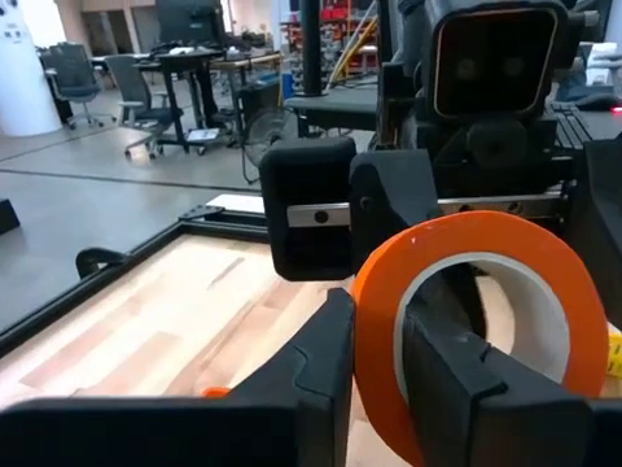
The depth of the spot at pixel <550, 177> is 172 millimetres.
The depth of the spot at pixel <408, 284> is 97 millimetres.
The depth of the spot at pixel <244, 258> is 715 millimetres.
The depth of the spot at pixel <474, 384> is 60 millimetres.
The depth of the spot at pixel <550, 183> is 173 millimetres.
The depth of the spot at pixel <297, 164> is 182 millimetres.
